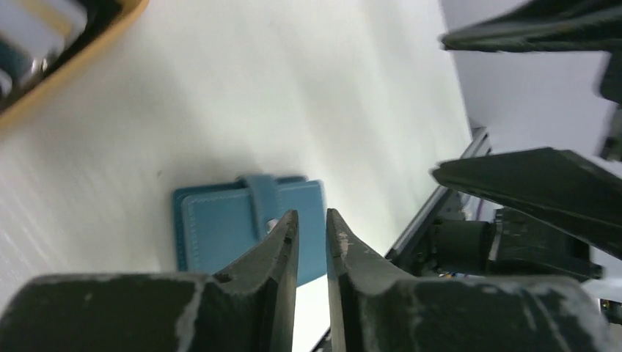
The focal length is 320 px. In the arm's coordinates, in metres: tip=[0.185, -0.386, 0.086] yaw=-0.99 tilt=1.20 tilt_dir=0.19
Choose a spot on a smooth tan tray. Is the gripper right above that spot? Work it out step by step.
Smooth tan tray: pixel (12, 115)
Where the gripper would land: (248, 218)
Offset right in the picture ~ -0.106 m
Offset up in the picture ~ 0.032 m
Picture right, in the arm's axes = (cos(yaw), sin(yaw)) = (cos(-0.99), sin(-0.99)) = (0.549, -0.836)
Picture up, in the arm's axes = (-sin(yaw), cos(yaw)) = (0.836, 0.549)
Move = offset right * picture right + offset up * picture up = -0.106 * (0.549, -0.836) + 0.032 * (0.836, 0.549) = (-0.031, 0.106) m
Target = tip + move = (0.185, -0.386) + (-0.031, 0.106) = (0.154, -0.280) m
Length of the move = sqrt((-0.031)**2 + 0.106**2) = 0.110 m
Lined up (within 0.02 m)? 0.110 >= 0.02, so no
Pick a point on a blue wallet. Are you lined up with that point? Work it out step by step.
Blue wallet: pixel (227, 214)
Where the gripper would land: (248, 218)
Offset right in the picture ~ -0.014 m
Offset up in the picture ~ 0.002 m
Picture right, in the arm's axes = (cos(yaw), sin(yaw)) = (cos(-0.99), sin(-0.99)) = (0.549, -0.836)
Picture up, in the arm's axes = (-sin(yaw), cos(yaw)) = (0.836, 0.549)
Move = offset right * picture right + offset up * picture up = -0.014 * (0.549, -0.836) + 0.002 * (0.836, 0.549) = (-0.006, 0.013) m
Target = tip + move = (0.185, -0.386) + (-0.006, 0.013) = (0.179, -0.373) m
Length of the move = sqrt((-0.006)**2 + 0.013**2) = 0.014 m
Lined up (within 0.02 m)? 0.014 < 0.02, so yes
